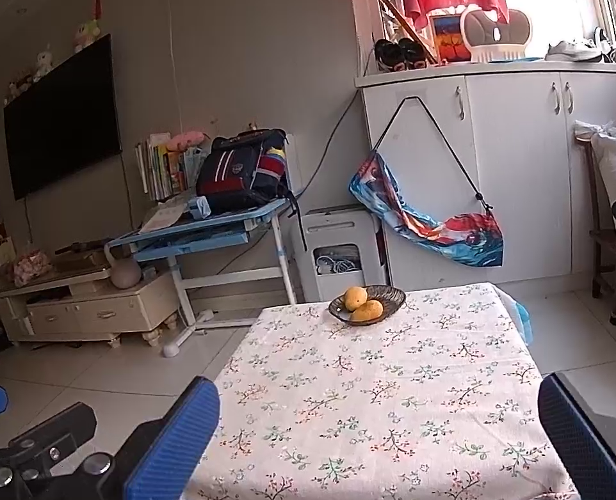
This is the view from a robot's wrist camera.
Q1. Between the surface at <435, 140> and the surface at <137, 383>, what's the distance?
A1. Straight line: 1.59 m.

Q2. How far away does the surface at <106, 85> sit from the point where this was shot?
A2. 1.87 m.

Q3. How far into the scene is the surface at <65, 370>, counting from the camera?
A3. Its depth is about 1.79 m.

